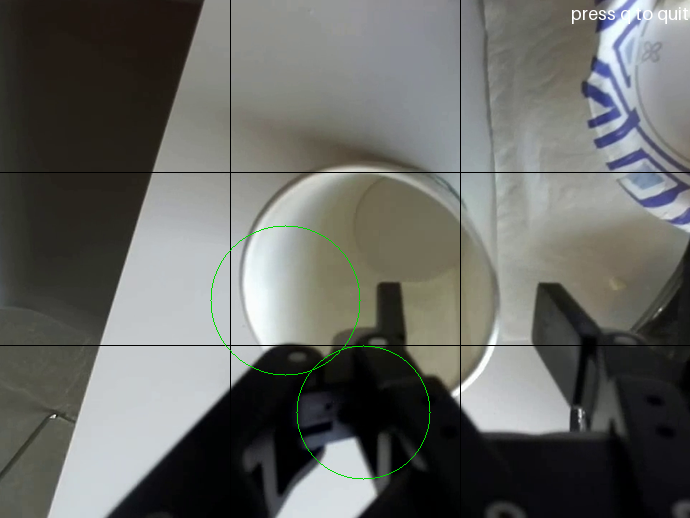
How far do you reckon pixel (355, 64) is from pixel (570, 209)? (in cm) 13.0 cm.
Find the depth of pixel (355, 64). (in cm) 26.7 cm.
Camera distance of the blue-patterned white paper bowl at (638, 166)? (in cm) 21.3 cm.
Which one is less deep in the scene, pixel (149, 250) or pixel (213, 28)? Pixel (213, 28).
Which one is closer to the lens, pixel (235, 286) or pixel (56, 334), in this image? Pixel (235, 286).
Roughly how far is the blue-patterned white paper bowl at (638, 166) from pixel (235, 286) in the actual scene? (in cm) 22.3 cm.
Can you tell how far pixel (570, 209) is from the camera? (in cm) 25.6 cm.
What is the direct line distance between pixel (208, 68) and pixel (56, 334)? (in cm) 125.3 cm.
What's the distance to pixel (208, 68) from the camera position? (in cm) 28.8 cm.
